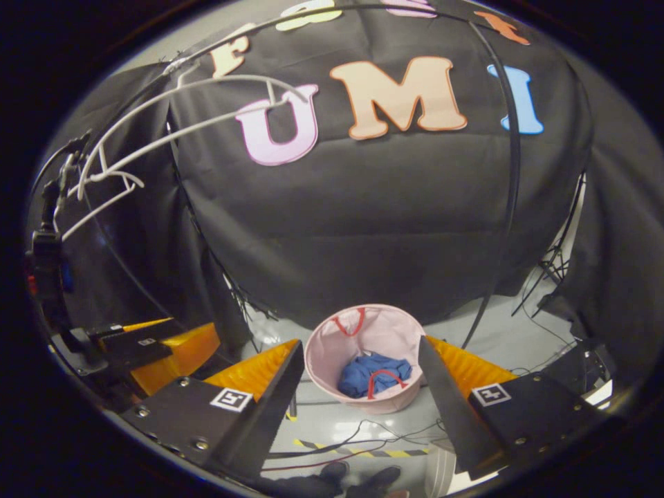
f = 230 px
Tell me how far it is between point [387, 233] and point [523, 204].
[A] 49.8 cm
[B] 30.8 cm
=> A
Depth check: is point [477, 151] in front of point [519, 328] from the camera's point of view?
[A] No
[B] Yes
=> B
What distance separates point [346, 218] from the camera?
[A] 223.0 cm
[B] 124.6 cm
[C] 399.1 cm
[D] 69.6 cm
=> D
